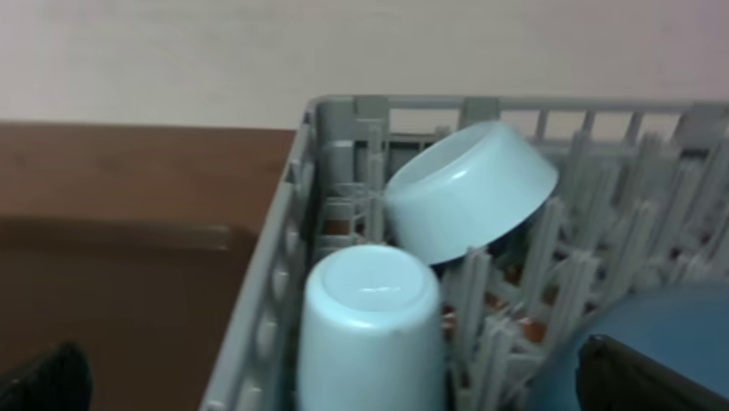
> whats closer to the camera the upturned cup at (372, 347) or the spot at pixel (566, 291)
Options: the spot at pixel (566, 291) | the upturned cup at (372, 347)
the upturned cup at (372, 347)
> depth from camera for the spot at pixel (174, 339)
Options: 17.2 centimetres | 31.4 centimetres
31.4 centimetres
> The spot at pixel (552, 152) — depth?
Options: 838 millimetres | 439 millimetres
439 millimetres
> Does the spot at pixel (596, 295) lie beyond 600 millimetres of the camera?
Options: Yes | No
No
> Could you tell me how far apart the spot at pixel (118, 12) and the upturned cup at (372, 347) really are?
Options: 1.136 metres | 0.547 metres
0.547 metres
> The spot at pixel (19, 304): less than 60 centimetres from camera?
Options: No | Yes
Yes
